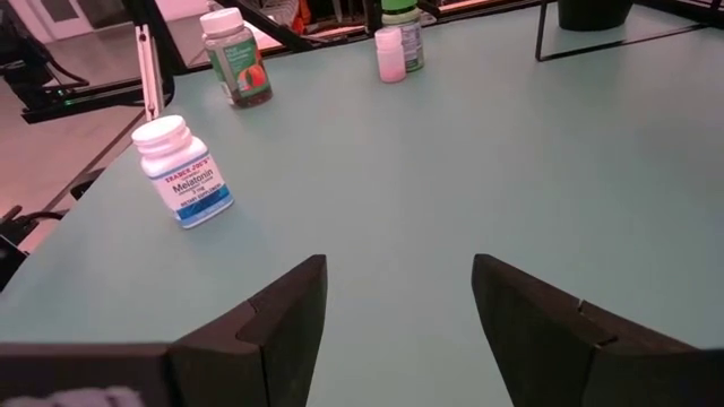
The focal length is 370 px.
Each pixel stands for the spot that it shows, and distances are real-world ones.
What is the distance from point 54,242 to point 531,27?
0.636 m

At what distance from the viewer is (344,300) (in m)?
0.225

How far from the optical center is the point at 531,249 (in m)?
0.229

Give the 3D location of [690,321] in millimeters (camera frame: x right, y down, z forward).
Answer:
(160, 57, 177)

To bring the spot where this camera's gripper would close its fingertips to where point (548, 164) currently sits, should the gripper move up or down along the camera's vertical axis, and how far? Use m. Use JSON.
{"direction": "up", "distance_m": 0.051}

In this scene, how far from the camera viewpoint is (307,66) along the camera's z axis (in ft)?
1.907

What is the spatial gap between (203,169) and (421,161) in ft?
0.604

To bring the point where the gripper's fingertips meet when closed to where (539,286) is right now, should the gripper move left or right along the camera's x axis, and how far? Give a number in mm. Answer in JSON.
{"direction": "right", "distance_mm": 28}

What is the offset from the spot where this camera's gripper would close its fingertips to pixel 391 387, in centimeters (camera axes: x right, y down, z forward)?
(0.3, 7.1, 7.0)

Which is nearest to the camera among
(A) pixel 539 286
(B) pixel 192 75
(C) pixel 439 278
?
(A) pixel 539 286

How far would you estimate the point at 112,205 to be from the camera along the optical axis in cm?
35.7

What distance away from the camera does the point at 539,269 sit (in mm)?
216

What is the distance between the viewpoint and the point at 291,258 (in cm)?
26.1

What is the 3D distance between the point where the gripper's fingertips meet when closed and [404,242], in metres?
0.145

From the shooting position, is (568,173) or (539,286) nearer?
(539,286)

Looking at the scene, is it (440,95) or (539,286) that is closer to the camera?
(539,286)

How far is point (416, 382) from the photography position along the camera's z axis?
17.9cm

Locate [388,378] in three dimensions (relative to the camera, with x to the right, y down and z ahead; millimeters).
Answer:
(13, 87, 183)

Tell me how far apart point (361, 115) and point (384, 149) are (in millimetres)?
83

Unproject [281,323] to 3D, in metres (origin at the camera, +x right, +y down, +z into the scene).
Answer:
(-0.015, 0.021, 0.065)

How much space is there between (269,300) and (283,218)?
0.227 meters

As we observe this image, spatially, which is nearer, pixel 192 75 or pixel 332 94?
pixel 332 94

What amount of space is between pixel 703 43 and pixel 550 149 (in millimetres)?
278

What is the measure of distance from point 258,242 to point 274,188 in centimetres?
7.0

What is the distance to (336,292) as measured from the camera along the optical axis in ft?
0.756

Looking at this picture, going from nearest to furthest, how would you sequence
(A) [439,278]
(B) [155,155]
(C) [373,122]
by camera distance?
1. (A) [439,278]
2. (B) [155,155]
3. (C) [373,122]

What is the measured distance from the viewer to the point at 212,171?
302mm
